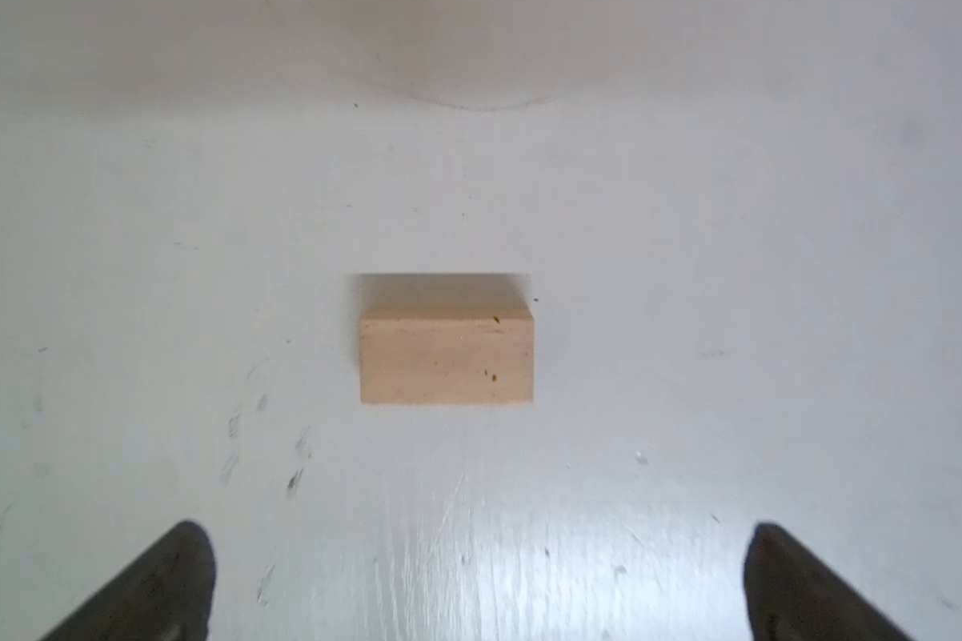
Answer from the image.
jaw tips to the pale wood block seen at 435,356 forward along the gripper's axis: 82 mm
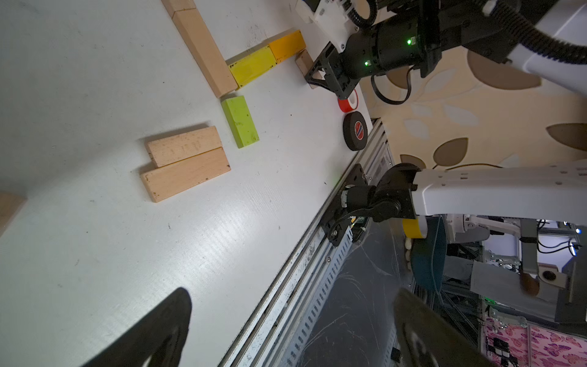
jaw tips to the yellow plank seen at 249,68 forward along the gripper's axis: 261 mm
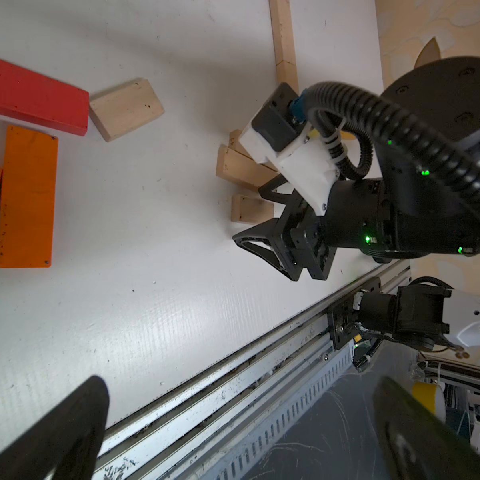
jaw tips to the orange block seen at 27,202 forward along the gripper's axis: 108 mm
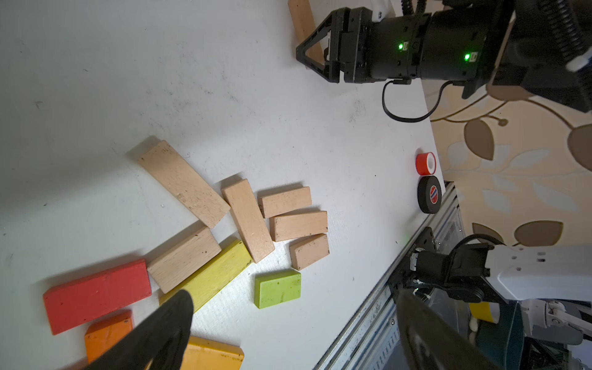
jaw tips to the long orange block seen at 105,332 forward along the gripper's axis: 34 mm
